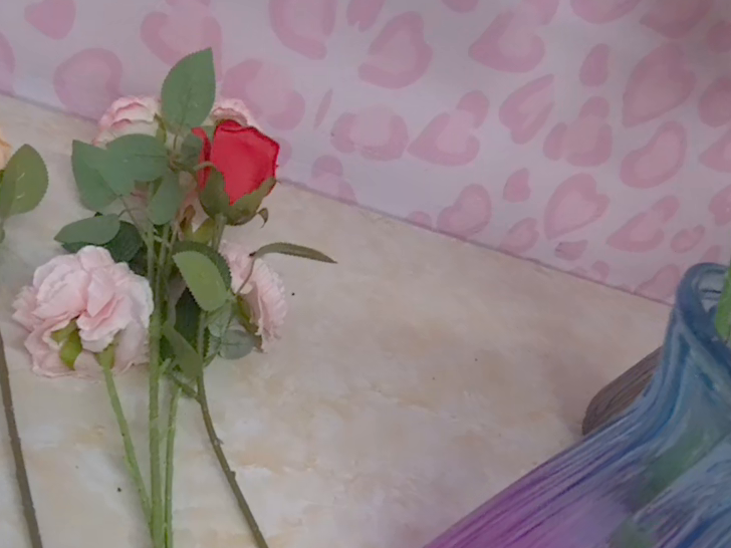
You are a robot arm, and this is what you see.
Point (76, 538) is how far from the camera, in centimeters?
29.7cm
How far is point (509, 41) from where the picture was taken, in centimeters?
64.1cm
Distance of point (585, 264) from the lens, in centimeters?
81.8cm
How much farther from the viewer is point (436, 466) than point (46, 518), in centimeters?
14.8cm
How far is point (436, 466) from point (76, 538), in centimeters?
23.6cm
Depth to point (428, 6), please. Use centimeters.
60.7cm
